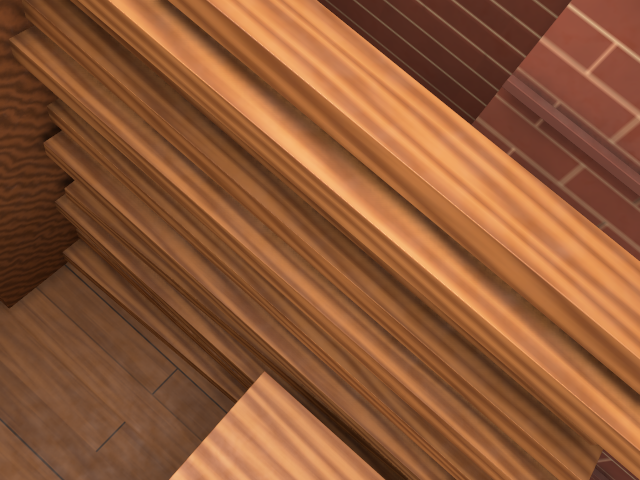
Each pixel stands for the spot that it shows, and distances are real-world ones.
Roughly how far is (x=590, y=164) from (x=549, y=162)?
74 mm

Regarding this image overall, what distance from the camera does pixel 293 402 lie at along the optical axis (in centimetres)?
144.8

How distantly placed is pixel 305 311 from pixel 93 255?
129.2 centimetres

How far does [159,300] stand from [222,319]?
24.6 centimetres

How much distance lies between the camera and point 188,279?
1.548 metres

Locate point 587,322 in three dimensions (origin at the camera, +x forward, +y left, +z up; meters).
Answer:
(0.784, -0.359, -0.111)

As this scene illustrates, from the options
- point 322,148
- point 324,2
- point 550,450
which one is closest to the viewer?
point 322,148

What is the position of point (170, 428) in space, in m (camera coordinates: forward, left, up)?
(2.115, 0.541, -0.682)

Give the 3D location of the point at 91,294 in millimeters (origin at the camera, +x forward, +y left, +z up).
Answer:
(2248, 878, -209)

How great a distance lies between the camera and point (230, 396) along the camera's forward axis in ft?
6.977

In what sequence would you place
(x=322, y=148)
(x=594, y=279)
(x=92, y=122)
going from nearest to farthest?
(x=594, y=279) < (x=322, y=148) < (x=92, y=122)

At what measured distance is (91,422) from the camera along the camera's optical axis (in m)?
2.057

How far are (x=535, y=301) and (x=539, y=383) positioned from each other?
0.130m

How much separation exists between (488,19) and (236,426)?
122.7 cm

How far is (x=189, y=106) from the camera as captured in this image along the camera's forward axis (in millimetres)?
1190

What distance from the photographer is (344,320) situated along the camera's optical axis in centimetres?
117.4

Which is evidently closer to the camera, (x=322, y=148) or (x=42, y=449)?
(x=322, y=148)

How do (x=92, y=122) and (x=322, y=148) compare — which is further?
(x=92, y=122)

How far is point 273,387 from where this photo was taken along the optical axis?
1.451 metres

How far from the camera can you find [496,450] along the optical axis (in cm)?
113.9

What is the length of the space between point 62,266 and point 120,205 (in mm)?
884

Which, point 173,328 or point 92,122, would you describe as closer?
point 92,122

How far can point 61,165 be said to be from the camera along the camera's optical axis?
159.1 cm
